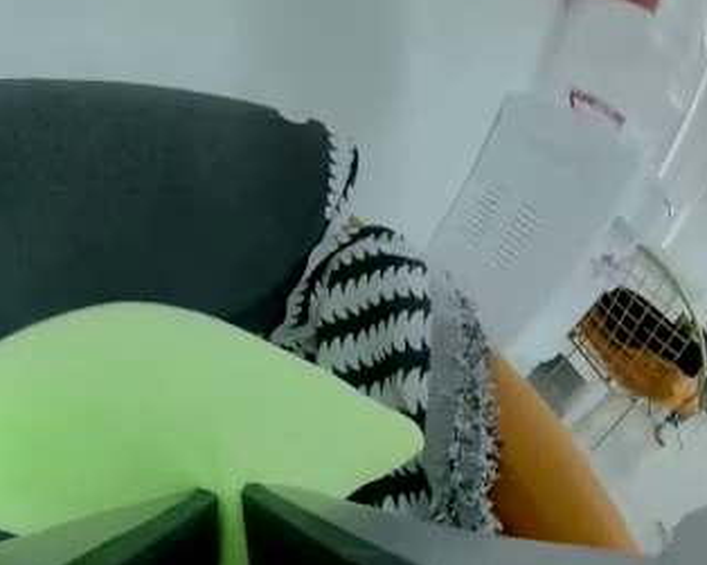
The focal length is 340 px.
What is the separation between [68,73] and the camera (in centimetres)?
24.1

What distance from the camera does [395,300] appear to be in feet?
1.334

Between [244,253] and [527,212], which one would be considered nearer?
[244,253]

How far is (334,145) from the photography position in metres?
0.434

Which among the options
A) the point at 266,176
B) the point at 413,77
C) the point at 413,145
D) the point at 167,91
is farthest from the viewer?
the point at 413,145

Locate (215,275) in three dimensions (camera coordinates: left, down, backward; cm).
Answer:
(15.2, -1.0, -36.3)

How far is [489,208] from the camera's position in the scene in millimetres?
698

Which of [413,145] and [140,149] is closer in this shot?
[140,149]

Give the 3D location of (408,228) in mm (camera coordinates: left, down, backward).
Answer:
(-112, -108, -727)

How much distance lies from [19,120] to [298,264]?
13.64 inches

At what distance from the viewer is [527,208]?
2.099 ft

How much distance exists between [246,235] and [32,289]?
239 millimetres

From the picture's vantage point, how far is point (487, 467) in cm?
28.3

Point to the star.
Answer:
[122, 413]

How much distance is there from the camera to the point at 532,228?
63.3 cm

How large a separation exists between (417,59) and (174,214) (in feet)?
1.398

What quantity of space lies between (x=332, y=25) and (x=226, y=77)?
0.152 metres

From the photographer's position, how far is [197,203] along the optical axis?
1.079 feet
